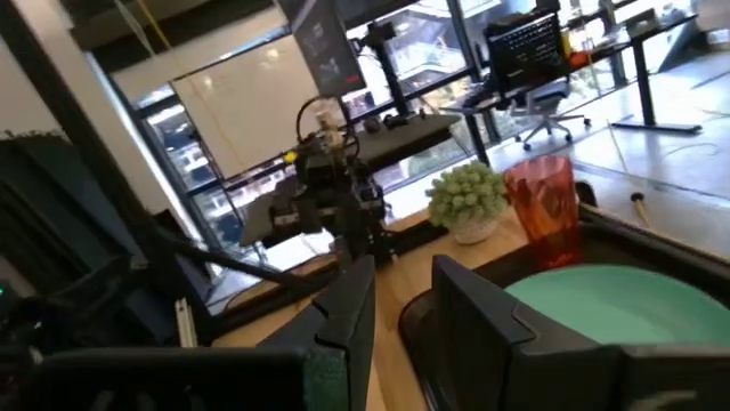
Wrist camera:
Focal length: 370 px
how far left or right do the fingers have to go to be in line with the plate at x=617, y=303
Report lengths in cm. Right by 27.8 cm
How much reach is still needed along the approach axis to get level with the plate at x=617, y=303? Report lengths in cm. ~26.9 cm
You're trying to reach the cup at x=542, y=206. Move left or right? Right
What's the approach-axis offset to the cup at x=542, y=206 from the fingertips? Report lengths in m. ~0.368 m
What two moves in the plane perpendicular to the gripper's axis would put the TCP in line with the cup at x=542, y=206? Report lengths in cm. Right by 21.7 cm; down by 11.6 cm
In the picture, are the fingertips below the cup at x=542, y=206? Yes
